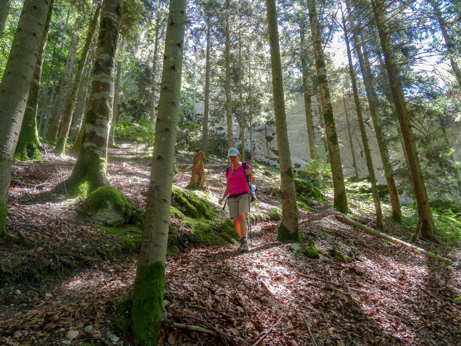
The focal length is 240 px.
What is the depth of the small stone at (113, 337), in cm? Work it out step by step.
Opposite edges: (105, 332), (118, 341)
True size ~ 12.2 cm
Size in pixels = sqrt((118 - 105)**2 + (341 - 332)**2) = 16 px
Distance = focal length * true size / size in pixels = 240 * 12.2 / 16 = 183.0 cm
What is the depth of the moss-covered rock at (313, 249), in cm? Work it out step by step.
Opposite edges: (312, 240), (312, 258)
True size ~ 36.3 cm
Size in pixels = 258 - 240 = 18 px
Distance = focal length * true size / size in pixels = 240 * 36.3 / 18 = 484.0 cm
